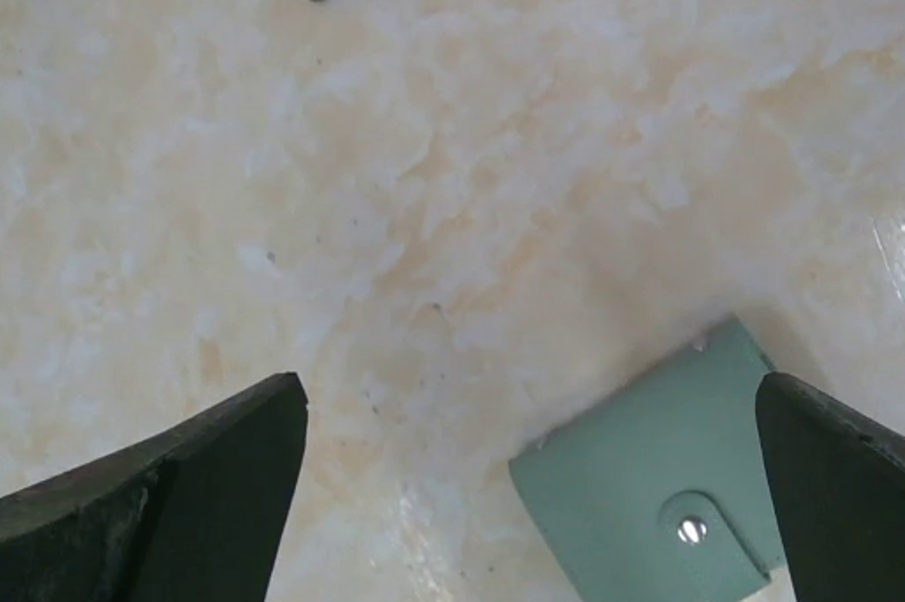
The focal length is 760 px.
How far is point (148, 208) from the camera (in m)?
0.360
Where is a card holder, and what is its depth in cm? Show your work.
Location: (654, 502)
Opposite edges: (619, 391), (748, 595)
Size in pixels = sqrt((748 - 619)^2 + (595 - 391)^2) = 241 px
Actual size: about 8.3 cm
Depth = focal length * actual size / size in pixels = 760 * 8.3 / 241 = 26.2 cm
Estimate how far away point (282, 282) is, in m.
0.338
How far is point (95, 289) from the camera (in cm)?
36.9
